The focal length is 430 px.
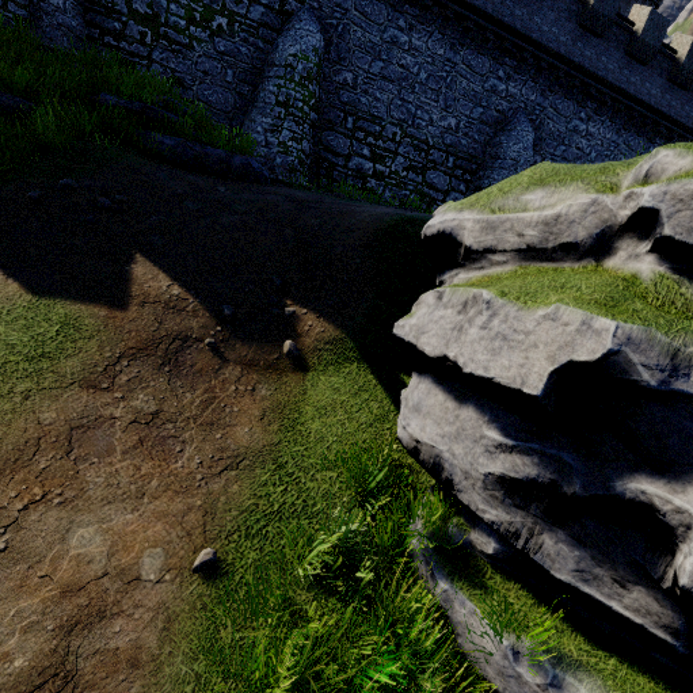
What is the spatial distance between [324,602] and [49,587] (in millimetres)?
2776

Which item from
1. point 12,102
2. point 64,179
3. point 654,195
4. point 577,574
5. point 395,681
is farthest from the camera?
point 12,102

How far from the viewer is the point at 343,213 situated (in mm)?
11101

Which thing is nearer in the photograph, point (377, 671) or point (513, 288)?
point (513, 288)

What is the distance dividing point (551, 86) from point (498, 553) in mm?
21754

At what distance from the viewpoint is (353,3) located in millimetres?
16397

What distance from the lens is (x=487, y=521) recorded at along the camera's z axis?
4.70 meters

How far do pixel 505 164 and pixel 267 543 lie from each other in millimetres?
19198

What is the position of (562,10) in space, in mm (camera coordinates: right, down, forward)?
(9269, -14439, 17855)

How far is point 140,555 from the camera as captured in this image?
4.82 meters

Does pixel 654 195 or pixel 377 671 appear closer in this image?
pixel 654 195

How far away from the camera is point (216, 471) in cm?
596

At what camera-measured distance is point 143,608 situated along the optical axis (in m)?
4.44

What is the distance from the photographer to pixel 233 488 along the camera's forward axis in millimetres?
5858

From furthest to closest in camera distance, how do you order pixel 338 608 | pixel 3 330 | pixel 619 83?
pixel 619 83, pixel 3 330, pixel 338 608

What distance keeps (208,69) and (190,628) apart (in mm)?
17828

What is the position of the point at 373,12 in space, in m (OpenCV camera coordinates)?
(1.09, -13.08, 16.67)

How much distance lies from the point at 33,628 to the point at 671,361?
580 centimetres

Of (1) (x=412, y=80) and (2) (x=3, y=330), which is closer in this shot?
(2) (x=3, y=330)

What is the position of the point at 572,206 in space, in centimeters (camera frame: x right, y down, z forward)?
(244, -150, 451)

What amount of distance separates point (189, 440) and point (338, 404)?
2473mm

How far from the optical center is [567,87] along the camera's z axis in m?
19.6

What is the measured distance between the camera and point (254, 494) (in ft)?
19.4
